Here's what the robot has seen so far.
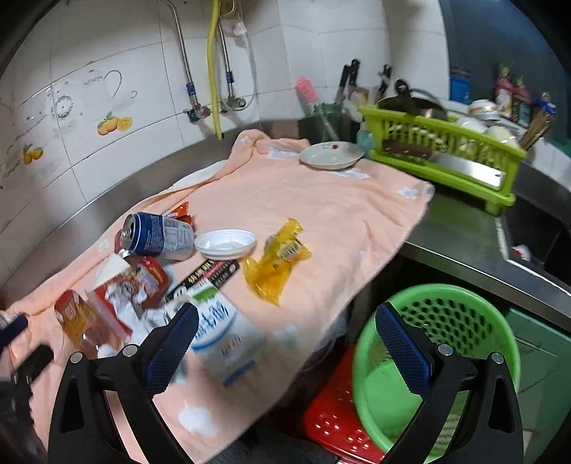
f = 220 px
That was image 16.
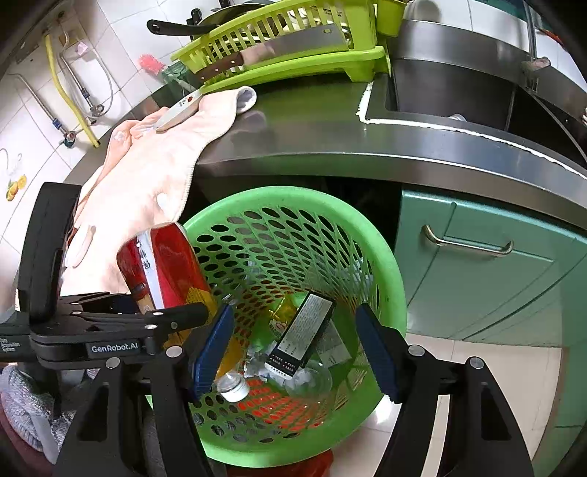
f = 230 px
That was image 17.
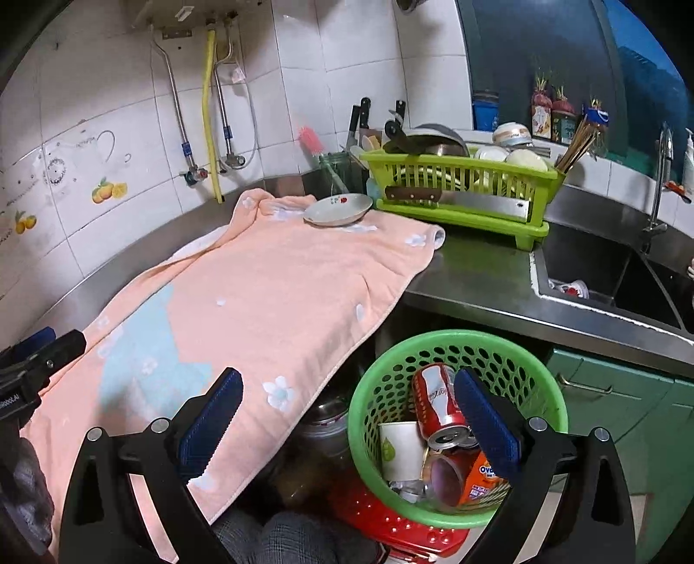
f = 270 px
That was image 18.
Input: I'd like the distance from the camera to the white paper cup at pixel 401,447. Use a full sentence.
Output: From the viewpoint of this photo, the white paper cup at pixel 401,447 is 30.4 cm away.
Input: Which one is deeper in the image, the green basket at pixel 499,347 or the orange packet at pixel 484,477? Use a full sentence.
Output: Between the green basket at pixel 499,347 and the orange packet at pixel 484,477, the one that lies farther from the camera is the green basket.
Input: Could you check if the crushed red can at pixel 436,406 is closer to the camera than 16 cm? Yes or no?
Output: no
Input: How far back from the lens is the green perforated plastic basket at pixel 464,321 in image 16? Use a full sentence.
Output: The z-distance from the camera to the green perforated plastic basket at pixel 464,321 in image 16 is 26.3 cm.
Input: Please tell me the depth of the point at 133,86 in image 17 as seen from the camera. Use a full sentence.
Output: Looking through the camera, the point at 133,86 in image 17 is about 47.2 cm away.
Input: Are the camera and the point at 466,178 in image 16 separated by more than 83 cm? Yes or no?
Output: no
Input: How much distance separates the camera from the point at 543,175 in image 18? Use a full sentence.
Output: The estimated depth of the point at 543,175 in image 18 from the camera is 34.6 cm.
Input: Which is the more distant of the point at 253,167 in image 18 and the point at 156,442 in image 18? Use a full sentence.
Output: Of the two, the point at 253,167 in image 18 and the point at 156,442 in image 18, the farther is the point at 253,167 in image 18.
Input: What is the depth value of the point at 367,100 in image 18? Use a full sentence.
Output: Judging by eye, the point at 367,100 in image 18 is 69.4 cm from the camera.
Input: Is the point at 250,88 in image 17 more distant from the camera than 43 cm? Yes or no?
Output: no
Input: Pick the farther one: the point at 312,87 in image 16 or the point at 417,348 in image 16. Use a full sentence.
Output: When the point at 312,87 in image 16 and the point at 417,348 in image 16 are compared by camera distance, the farther is the point at 312,87 in image 16.
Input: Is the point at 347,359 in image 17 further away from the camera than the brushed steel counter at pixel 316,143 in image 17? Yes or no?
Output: yes
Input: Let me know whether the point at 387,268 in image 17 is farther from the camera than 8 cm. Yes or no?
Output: yes
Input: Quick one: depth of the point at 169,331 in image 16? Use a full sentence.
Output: The point at 169,331 in image 16 sits 8.1 cm from the camera.
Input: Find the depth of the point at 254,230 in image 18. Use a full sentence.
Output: The z-distance from the camera to the point at 254,230 in image 18 is 70.7 cm.
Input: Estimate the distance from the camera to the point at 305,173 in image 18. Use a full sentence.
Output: The distance between the lens and the point at 305,173 in image 18 is 74.1 cm.
